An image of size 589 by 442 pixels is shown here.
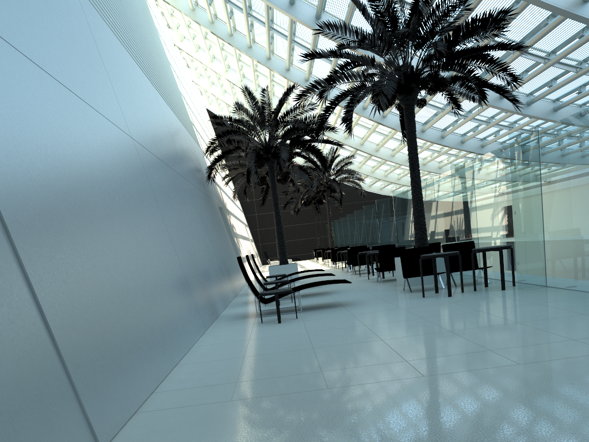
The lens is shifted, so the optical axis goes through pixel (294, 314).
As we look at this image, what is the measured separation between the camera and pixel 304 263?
35.0m

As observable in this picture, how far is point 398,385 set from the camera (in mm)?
4061

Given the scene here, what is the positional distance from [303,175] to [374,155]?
832 centimetres

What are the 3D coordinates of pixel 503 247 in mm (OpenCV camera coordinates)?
(3703, -1193, 8906)

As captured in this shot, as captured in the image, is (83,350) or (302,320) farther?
(302,320)

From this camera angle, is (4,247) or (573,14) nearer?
(4,247)

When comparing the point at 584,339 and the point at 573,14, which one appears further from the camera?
the point at 573,14

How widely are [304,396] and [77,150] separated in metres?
3.40

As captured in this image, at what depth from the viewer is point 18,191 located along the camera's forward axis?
3.51 meters

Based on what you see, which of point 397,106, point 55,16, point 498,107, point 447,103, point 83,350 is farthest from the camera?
point 447,103

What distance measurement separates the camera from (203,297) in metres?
9.29

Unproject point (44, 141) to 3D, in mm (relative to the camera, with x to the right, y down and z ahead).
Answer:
(-2144, -1480, 4291)

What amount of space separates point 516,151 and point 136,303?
22.3 ft

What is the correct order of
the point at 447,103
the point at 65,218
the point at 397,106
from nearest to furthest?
the point at 65,218 < the point at 397,106 < the point at 447,103

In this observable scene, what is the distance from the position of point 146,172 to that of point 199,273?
2.26 meters

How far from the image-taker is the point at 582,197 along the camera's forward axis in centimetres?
744

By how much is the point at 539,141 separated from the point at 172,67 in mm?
17113

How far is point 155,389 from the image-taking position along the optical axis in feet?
16.0

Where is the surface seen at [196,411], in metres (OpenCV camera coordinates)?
(-0.79, 0.78, 4.03)

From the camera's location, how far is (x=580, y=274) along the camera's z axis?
25.4ft

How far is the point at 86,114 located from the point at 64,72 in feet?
1.56

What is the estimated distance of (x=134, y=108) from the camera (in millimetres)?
9018

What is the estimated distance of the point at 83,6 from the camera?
25.5 ft
